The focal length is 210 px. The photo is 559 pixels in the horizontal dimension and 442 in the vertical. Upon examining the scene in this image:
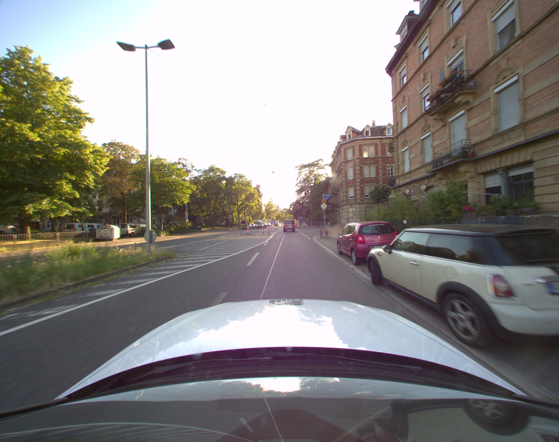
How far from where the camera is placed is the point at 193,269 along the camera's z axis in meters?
6.68

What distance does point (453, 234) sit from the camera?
2.98 metres

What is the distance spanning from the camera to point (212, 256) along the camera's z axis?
9257 millimetres

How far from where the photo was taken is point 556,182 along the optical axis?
791cm

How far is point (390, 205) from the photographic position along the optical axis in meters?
14.7

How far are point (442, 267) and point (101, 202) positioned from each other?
60.4 meters

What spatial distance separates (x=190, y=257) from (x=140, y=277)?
10.4 ft

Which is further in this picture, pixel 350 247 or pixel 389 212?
pixel 389 212

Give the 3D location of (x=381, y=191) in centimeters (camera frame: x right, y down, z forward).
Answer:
(1471, -424, 3134)

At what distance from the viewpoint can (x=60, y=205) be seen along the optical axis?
57.3ft

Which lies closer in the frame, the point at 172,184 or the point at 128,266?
the point at 128,266

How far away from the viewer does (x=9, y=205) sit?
1596 cm

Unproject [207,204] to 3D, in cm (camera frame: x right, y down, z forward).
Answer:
(-1609, -330, 4421)

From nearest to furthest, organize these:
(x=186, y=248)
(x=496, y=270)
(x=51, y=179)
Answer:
(x=496, y=270) < (x=186, y=248) < (x=51, y=179)

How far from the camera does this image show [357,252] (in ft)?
22.9

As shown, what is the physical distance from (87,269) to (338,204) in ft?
150

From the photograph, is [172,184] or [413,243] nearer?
[413,243]

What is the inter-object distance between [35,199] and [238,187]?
129 ft

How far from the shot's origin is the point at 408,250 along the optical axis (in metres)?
3.90

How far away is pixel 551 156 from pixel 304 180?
50815 millimetres

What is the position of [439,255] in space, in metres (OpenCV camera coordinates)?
(2.33, 0.53, 3.12)

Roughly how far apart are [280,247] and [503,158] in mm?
11651

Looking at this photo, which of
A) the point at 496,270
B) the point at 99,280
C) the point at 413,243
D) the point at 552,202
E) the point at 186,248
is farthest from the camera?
the point at 186,248
